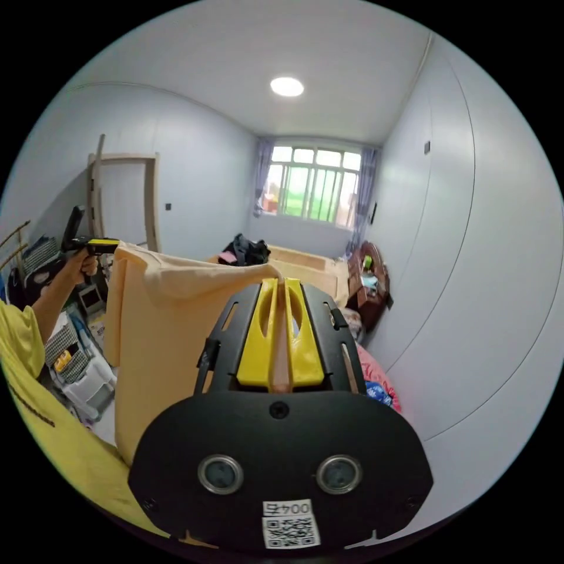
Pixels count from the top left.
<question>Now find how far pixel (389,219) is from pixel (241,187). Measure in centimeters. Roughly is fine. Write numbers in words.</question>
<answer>three hundred forty-seven centimetres</answer>
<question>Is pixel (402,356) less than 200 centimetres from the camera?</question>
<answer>yes</answer>
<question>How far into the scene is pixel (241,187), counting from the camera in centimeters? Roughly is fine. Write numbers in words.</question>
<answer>three hundred sixty-six centimetres</answer>
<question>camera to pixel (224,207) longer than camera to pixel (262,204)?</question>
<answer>no</answer>
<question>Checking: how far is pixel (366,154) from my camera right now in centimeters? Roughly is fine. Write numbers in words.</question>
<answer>two hundred eighty centimetres</answer>
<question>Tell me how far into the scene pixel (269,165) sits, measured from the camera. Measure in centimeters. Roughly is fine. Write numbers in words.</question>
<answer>three hundred seventy-two centimetres</answer>
